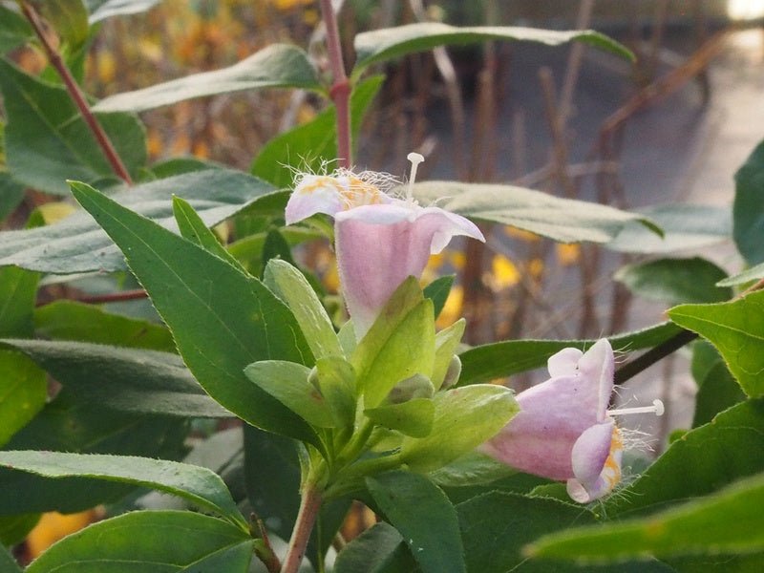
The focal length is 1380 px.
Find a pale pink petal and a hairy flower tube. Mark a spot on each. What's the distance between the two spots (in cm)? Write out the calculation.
Pale pink petal: at (599, 373), depth: about 18.6 cm
Hairy flower tube: at (375, 234), depth: about 19.4 cm
Gap in the image plane: about 3.6 cm
Depth gap = 19.4 - 18.6 = 0.8 cm
Straight-line distance = sqrt(gap in the image plane^2 + depth gap^2) = sqrt(3.6^2 + 0.8^2) = 3.7 cm
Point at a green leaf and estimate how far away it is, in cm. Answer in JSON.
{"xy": [463, 35], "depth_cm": 27.0}
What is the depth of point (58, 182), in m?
0.294
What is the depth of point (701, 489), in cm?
18.9
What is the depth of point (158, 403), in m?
0.219
